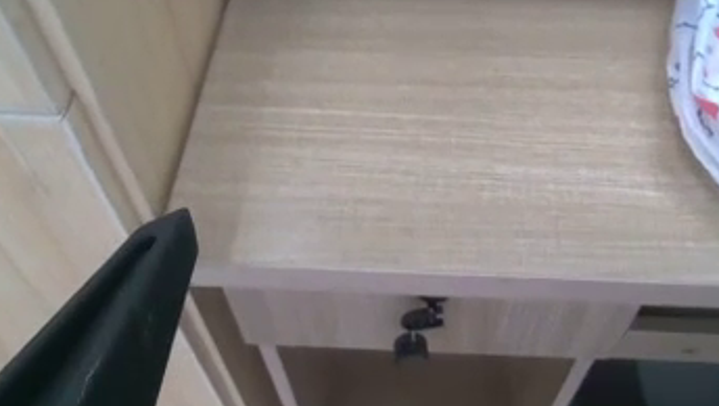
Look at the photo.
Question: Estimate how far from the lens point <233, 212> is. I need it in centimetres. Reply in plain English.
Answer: Along the camera's viewing axis, point <233, 212> is 45.5 cm out.

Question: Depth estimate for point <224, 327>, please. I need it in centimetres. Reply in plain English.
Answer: Point <224, 327> lies at roughly 59.9 cm from the camera.

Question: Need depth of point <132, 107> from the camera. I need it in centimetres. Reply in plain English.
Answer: Looking through the camera, point <132, 107> is about 41.8 cm away.

